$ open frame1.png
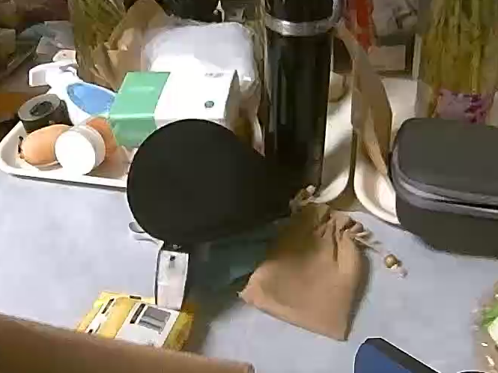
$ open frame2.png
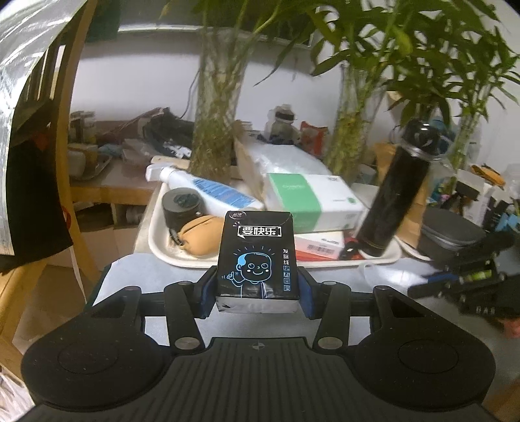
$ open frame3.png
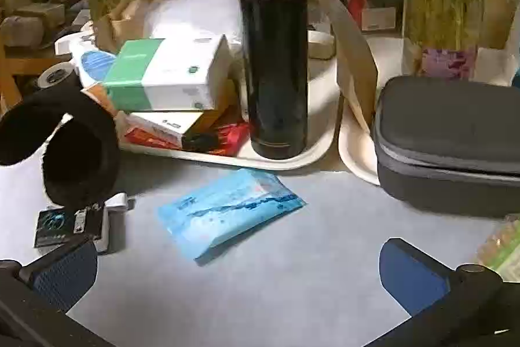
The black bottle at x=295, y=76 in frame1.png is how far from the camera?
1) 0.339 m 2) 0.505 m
2) 0.505 m
